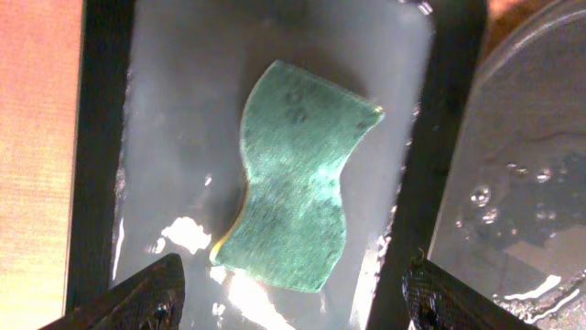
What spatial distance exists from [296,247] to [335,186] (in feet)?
0.133

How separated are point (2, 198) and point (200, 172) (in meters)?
0.105

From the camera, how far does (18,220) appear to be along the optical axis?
16.3cm

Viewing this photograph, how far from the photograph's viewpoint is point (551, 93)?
21.6 centimetres

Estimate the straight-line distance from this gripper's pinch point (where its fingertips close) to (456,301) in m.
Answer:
0.047

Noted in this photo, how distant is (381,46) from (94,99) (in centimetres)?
15.7

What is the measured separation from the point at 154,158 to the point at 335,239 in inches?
4.48

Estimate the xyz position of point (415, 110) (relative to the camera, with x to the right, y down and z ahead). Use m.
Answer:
(0.078, -0.036, 0.193)

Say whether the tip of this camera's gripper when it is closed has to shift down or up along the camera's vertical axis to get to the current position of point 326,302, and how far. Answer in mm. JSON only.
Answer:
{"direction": "down", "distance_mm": 62}

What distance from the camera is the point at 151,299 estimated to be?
0.248 feet

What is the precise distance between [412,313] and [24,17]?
216mm

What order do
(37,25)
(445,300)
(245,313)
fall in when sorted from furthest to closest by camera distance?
(245,313) → (37,25) → (445,300)

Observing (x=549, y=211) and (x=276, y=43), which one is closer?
(x=276, y=43)

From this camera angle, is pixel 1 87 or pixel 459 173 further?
pixel 459 173

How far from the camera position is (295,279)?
0.170 meters

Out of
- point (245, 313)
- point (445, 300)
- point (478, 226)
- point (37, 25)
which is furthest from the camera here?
point (478, 226)

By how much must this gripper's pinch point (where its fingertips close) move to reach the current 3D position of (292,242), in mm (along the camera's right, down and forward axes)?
(-1, 10, 72)

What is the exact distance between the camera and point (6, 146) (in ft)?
0.509

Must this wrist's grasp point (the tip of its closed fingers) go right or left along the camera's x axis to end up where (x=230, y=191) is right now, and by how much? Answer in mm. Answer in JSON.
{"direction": "left", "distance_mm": 38}

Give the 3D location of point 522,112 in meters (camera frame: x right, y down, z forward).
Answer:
(0.165, -0.039, 0.214)

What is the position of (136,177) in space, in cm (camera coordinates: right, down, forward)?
(-9.0, 0.7, 16.7)

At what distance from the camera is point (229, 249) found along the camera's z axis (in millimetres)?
164

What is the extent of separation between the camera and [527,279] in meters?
0.245

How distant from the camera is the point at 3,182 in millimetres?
158

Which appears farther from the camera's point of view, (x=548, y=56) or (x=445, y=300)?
(x=548, y=56)

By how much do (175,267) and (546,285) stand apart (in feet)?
0.999

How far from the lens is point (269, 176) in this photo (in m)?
0.161
